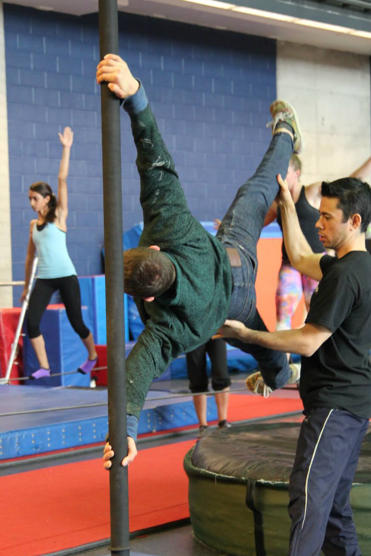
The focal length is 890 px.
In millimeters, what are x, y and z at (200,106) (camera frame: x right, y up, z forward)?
(193, 2137, 11190)

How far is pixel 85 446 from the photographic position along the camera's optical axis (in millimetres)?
6121

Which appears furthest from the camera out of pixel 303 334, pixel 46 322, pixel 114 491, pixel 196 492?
pixel 46 322

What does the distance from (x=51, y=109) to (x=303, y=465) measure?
7.66 m

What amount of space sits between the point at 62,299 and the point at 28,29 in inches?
139

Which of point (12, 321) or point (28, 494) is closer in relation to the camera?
point (28, 494)

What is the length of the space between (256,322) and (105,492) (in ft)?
6.05

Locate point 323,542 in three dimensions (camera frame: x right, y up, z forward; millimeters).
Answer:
(438, -842, 2780)

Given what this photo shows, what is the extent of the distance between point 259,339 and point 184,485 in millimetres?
2395

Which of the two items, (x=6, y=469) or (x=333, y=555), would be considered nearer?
(x=333, y=555)

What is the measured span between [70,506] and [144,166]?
2.34 meters

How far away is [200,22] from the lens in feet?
35.9

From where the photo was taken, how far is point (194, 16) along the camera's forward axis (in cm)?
1058

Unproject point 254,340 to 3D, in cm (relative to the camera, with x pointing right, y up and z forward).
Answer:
(21, -19, 275)

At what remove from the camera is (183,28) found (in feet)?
36.0

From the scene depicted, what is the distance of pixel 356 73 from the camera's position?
1332 cm

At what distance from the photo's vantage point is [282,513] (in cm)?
355

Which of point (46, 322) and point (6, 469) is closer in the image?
point (6, 469)

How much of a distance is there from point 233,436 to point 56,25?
6.56m

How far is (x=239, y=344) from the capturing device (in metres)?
3.31

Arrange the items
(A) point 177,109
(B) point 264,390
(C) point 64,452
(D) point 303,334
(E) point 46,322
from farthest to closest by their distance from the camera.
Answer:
(A) point 177,109 > (E) point 46,322 > (C) point 64,452 > (B) point 264,390 > (D) point 303,334

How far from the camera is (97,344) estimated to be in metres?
9.29

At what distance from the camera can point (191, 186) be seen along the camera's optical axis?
11007 mm
